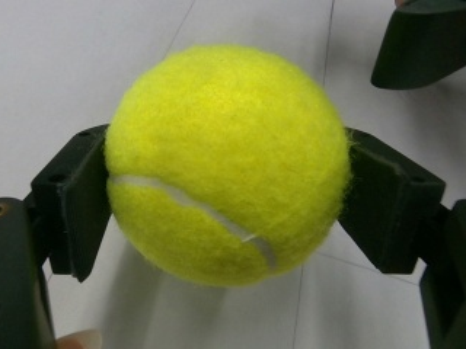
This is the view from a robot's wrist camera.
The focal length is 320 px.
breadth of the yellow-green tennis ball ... 2 inches.
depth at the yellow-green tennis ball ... 2 inches.
